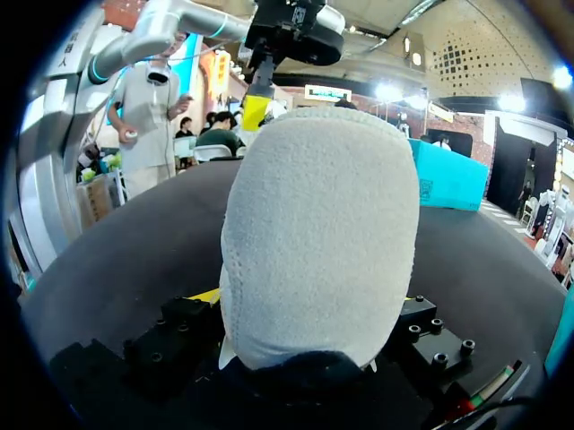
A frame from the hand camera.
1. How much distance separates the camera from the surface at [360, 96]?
4833 millimeters.
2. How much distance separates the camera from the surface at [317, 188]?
51 millimeters.
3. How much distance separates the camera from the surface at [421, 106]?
4109 millimeters.
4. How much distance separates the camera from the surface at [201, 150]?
1549 millimeters.
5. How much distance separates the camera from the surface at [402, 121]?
3506 millimeters.
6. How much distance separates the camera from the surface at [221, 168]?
597 millimeters.
